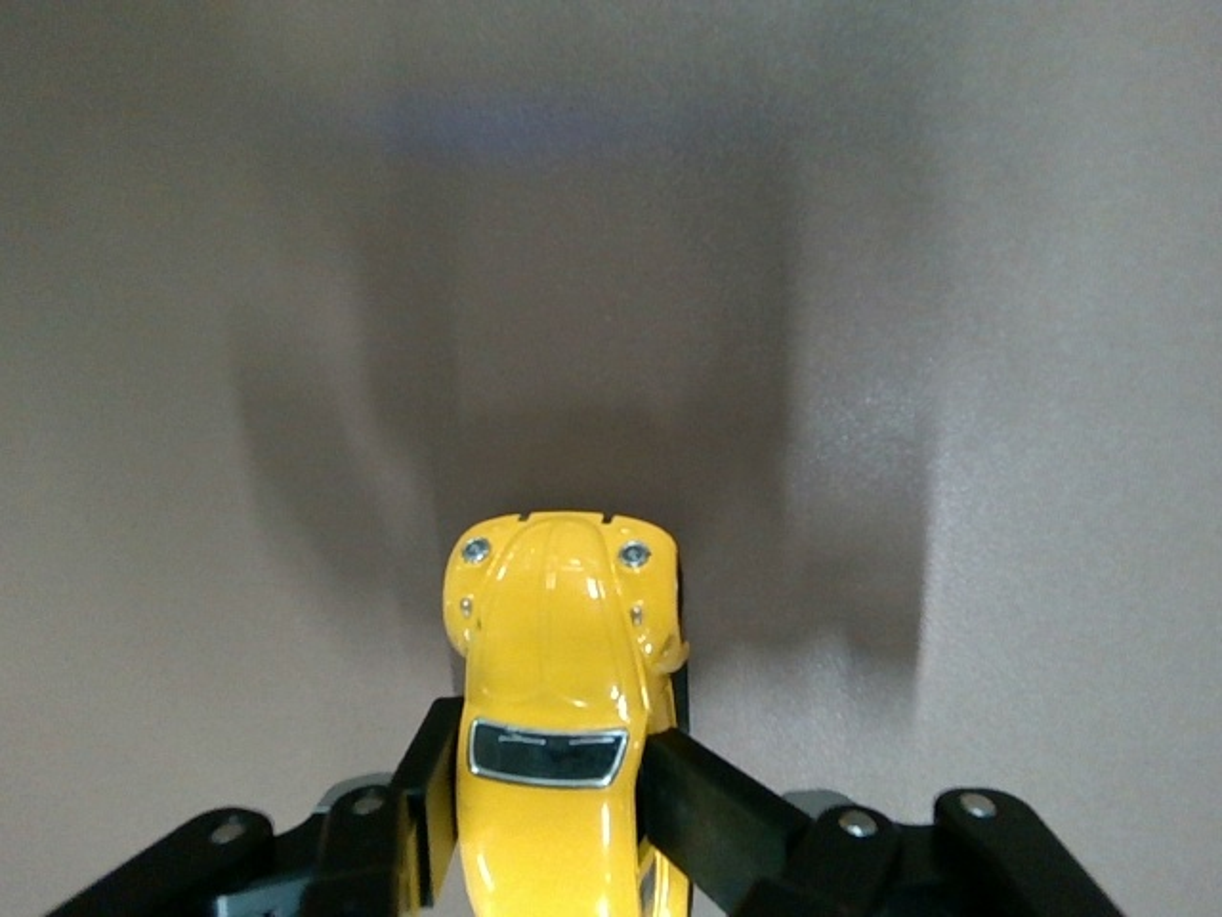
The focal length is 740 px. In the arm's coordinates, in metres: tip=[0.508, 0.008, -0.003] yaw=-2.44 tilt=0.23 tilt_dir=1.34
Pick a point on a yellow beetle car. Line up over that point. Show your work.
Yellow beetle car: at (554, 661)
Going straight down, the gripper lands at: (567, 730)
Error right in the image ~ 0.005 m
Error up in the image ~ 0.032 m
Image right, in the arm's axes = (cos(yaw), sin(yaw)) = (cos(-2.44), sin(-2.44)) = (-0.764, -0.645)
Image up, in the arm's axes = (-sin(yaw), cos(yaw)) = (0.645, -0.764)
Move = error right * image right + error up * image up = 0.005 * (-0.764, -0.645) + 0.032 * (0.645, -0.764) = (0.017, -0.028) m
Target = tip + move = (0.508, 0.008) + (0.017, -0.028) = (0.525, -0.020) m
Distance to move = sqrt(0.017**2 + (-0.028)**2) = 0.033 m
Lined up before moving (within 0.02 m)? 0.033 >= 0.02, so no
